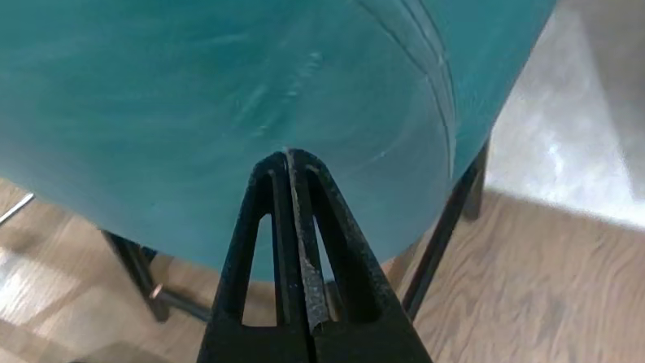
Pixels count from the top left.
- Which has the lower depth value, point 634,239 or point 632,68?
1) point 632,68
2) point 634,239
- 2
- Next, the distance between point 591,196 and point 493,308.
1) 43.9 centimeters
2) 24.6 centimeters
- 2
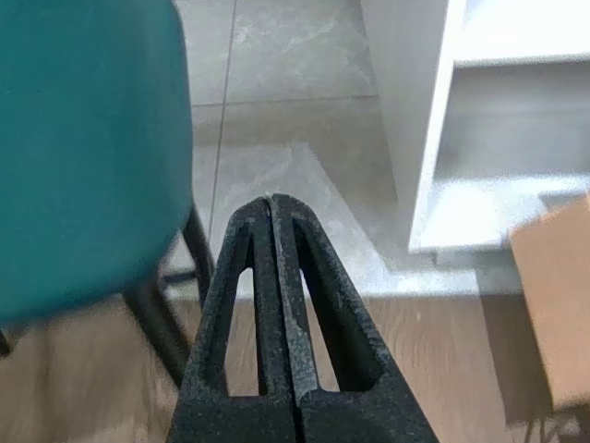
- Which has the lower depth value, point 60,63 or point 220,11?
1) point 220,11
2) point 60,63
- 2
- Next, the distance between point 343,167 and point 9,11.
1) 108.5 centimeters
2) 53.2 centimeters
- 1
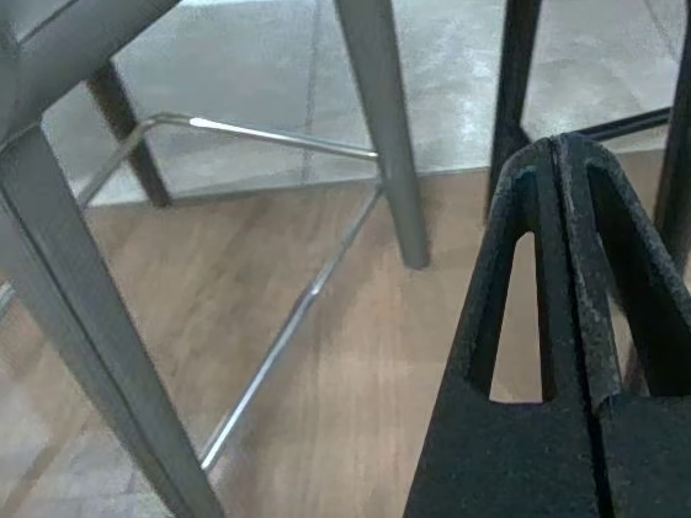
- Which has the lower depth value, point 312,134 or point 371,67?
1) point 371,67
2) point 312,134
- 1
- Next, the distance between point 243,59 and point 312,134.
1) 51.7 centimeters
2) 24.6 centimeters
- 2
